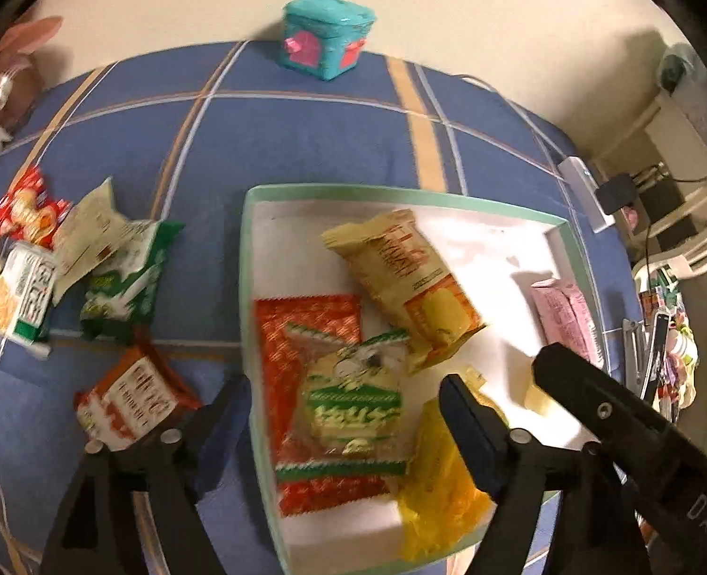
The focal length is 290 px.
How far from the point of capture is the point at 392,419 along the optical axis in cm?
12.2

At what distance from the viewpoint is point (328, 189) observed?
0.535ft

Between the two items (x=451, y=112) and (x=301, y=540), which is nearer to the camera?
(x=301, y=540)

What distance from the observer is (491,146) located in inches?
10.71

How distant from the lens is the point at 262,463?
0.106m

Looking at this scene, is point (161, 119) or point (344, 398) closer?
point (344, 398)

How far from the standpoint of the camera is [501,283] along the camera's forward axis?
0.206m

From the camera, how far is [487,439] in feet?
0.227

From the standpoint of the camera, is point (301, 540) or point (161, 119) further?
point (161, 119)

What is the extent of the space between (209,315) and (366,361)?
0.091 meters

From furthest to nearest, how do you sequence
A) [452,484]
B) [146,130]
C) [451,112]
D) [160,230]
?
[451,112] → [146,130] → [160,230] → [452,484]

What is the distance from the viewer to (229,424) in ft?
0.262

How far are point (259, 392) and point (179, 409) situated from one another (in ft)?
0.136

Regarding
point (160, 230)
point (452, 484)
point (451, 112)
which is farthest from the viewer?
point (451, 112)

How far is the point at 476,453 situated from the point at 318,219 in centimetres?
15.4

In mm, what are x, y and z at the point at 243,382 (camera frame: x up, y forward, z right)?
(-34, 96, -40)

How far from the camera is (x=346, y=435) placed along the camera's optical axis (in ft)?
0.370

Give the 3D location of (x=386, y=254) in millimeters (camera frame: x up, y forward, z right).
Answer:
(16, 145, 17)

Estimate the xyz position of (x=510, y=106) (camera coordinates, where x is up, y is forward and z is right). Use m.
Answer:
(0.282, 0.335, 0.244)

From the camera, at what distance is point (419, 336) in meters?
0.143

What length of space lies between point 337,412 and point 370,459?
0.131ft

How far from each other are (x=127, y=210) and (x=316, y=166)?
142mm

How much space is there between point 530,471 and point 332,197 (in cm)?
16.4
